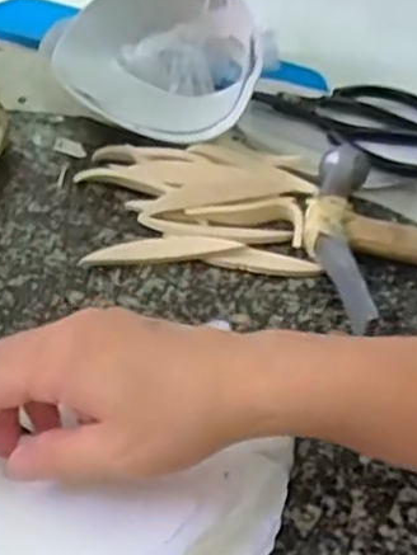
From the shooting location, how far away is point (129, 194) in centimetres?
44.4

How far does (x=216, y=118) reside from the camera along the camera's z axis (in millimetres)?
449

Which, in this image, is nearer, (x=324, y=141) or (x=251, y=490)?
(x=251, y=490)

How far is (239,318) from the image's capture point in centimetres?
38.9

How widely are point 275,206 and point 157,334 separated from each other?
0.179 meters

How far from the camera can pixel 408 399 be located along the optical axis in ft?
0.895

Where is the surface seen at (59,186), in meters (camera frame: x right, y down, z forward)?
(-0.090, -0.055, 0.448)

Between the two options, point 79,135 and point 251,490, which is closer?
point 251,490

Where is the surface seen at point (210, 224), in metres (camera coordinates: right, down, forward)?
(0.001, -0.030, 0.426)

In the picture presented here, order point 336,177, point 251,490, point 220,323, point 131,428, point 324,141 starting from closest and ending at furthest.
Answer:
1. point 131,428
2. point 251,490
3. point 220,323
4. point 336,177
5. point 324,141

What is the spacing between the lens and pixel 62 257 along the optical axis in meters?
0.408

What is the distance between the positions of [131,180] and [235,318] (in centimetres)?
10.8

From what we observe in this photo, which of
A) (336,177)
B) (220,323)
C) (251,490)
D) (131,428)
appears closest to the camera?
(131,428)

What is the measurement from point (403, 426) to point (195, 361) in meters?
0.080

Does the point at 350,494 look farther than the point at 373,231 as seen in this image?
No

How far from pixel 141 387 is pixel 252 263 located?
16.7 cm

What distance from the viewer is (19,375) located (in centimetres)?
27.0

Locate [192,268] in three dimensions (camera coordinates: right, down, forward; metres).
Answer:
(-0.009, -0.005, 0.410)

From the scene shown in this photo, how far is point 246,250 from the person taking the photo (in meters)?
0.416

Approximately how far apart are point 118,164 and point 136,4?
0.431 ft

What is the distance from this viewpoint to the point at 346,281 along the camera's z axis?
39.6 centimetres

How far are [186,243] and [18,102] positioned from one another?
0.690 feet

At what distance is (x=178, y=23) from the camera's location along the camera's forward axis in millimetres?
525
